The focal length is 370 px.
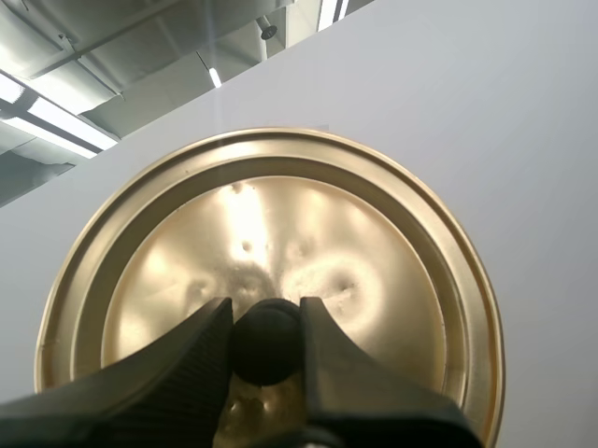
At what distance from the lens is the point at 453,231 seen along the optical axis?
0.454 feet

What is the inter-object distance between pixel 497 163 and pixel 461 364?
0.821ft

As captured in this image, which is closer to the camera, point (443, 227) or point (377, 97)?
point (443, 227)

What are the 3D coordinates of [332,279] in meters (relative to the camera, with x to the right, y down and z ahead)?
(0.011, 0.024, 0.144)

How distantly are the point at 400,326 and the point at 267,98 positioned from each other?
0.247 m

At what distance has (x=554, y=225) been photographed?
32.5 cm

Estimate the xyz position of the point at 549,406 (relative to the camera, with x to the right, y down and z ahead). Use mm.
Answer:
(219, 167, 321)

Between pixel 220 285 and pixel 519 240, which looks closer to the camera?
pixel 220 285

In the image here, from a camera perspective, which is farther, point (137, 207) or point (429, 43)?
point (429, 43)

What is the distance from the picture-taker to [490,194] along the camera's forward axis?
32.4cm

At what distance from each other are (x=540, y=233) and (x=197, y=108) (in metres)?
0.326

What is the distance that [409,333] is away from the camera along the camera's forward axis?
0.461 ft

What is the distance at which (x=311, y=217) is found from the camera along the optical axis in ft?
0.492

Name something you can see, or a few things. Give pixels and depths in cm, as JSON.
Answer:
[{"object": "lid", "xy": [281, 215], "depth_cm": 15.0}]

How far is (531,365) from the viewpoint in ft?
1.051

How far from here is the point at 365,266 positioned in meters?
0.145

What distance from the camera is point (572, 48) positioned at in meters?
0.345

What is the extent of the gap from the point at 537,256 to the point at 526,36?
21.0 centimetres
